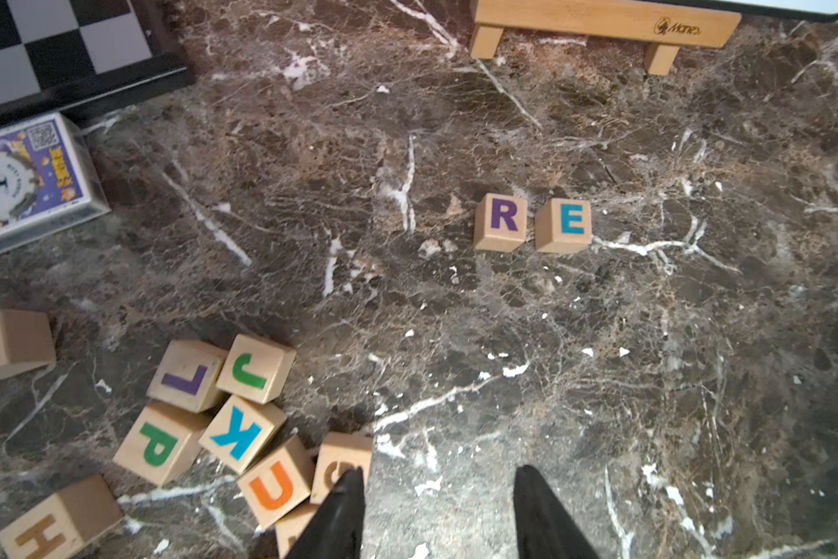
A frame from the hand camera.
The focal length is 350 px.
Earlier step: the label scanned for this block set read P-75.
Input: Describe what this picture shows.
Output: Wooden letter blocks lie on a dark, white-veined marble surface, with a printed box and part of a checkered board at the left, a wooden-footed object at the top and dark gripper fingers at the bottom.
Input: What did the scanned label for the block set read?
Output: P-75
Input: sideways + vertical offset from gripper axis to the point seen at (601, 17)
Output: right 11.6cm and up 13.4cm
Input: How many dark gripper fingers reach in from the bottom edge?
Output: There are two gripper fingers.
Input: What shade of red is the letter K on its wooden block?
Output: It's not red; it's blue.
